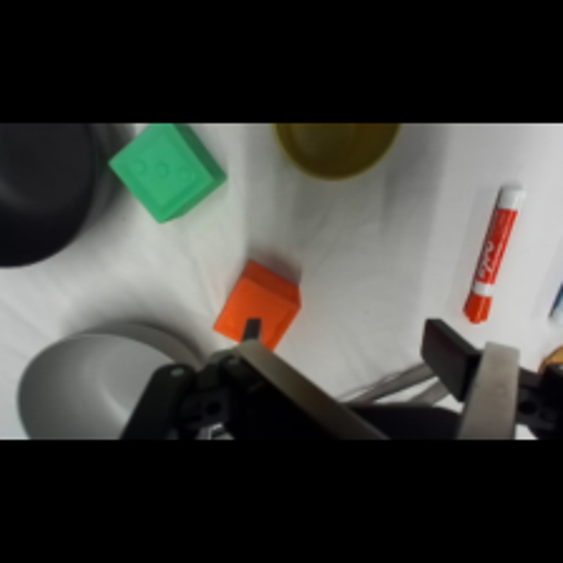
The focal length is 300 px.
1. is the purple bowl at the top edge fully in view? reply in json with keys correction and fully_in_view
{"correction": "the bowl at the top edge is yellowish, not purple", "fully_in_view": false}
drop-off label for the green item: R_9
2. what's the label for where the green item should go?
the green item should go to R_9.
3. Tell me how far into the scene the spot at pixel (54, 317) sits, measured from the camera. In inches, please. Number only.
12.3
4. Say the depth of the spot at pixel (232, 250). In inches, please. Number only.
11.2
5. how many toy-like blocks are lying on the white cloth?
two blocks
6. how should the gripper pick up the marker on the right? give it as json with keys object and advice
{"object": "marker", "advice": "close the jaws across the middle of the barrel, squeeze gently and keep it from rolling"}
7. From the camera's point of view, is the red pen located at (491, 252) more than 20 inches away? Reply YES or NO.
NO
